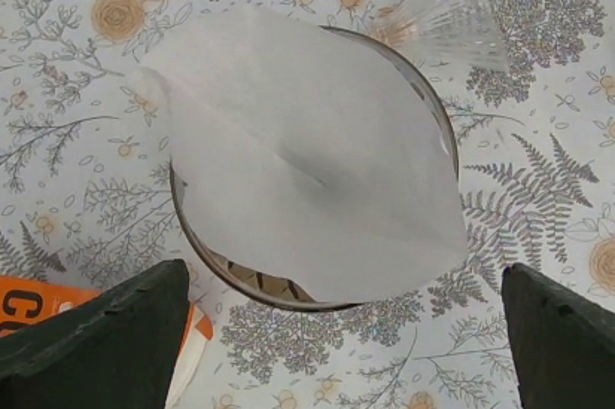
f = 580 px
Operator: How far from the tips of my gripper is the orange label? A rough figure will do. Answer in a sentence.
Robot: The separation between the fingertips and the orange label measures 297 millimeters.
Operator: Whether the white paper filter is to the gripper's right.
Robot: No.
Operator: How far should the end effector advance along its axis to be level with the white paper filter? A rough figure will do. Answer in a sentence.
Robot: The approach-axis offset between the TCP and the white paper filter is 53 millimeters.
